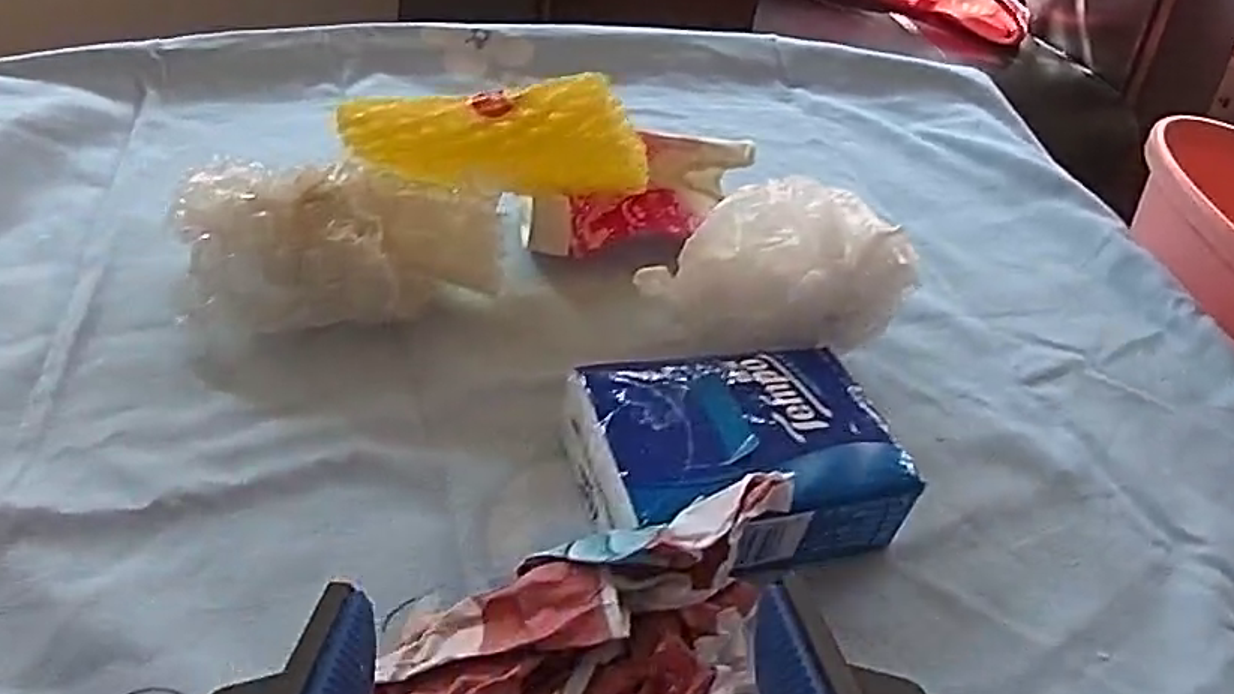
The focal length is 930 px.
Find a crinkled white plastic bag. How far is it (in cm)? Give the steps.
Location: (790, 263)
Edges: (721, 203), (845, 347)
Span in pixels = sqrt((845 - 721)**2 + (347 - 203)**2) = 190 px
Real span ~ 5.2 cm
Distance = focal length * real span / span in pixels = 930 * 5.2 / 190 = 25.5 cm
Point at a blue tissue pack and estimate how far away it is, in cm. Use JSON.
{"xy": [657, 438], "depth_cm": 20.5}
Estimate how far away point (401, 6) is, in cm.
130.8
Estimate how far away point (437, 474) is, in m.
0.225
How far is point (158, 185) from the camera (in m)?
0.308
